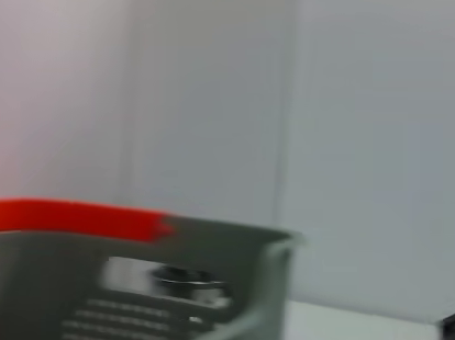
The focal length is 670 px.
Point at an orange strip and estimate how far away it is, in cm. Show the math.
Pixel: (2, 215)
Edges: (58, 230), (59, 201)
Size in the image = sqrt((59 - 58)^2 + (230 - 201)^2) = 29 px
True size ≈ 2.3 cm
Depth = focal length * true size / size in the image = 670 * 2.3 / 29 = 53.1 cm
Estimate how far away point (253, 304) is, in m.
0.36
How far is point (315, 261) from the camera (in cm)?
101.9
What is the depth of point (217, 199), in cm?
85.8
